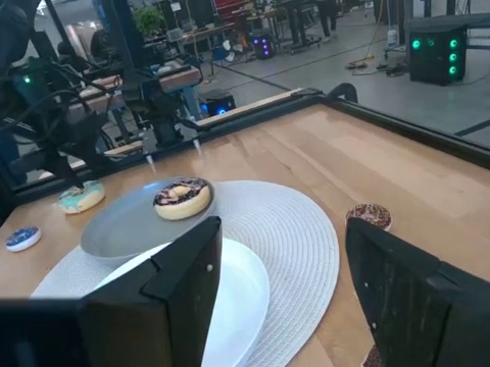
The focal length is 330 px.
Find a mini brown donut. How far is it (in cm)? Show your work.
Location: (182, 199)
Edge pixels: (156, 209), (209, 188)
Apparent size = √((209 − 156)² + (209 − 188)²) = 57 px
Actual size ≈ 7.8 cm
Distance from the camera = focal length × actual size ÷ apparent size = 330 × 7.8 ÷ 57 = 45.2 cm
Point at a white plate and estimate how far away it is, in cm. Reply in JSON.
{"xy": [243, 290], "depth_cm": 31.5}
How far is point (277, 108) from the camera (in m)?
0.786
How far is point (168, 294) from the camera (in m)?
0.060
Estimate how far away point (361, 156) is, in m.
0.510
